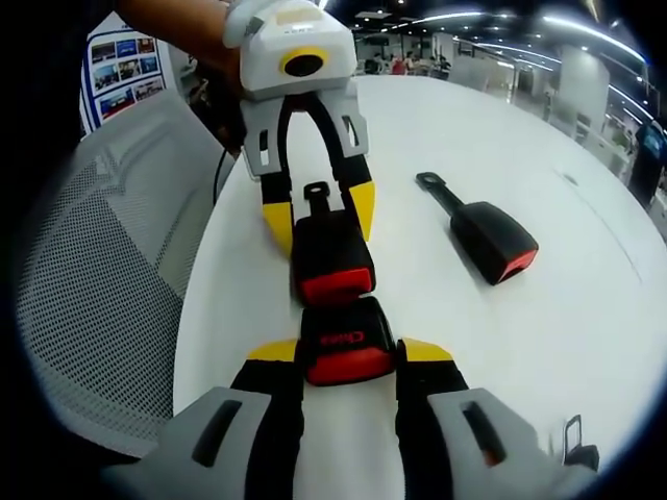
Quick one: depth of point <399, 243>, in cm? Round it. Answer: roughly 18 cm
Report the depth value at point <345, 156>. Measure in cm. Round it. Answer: roughly 16 cm
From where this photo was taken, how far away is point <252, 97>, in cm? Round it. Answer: roughly 12 cm
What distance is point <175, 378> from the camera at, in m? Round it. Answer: roughly 0.11 m
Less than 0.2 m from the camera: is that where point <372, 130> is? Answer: nope
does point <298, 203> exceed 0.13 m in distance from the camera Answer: yep
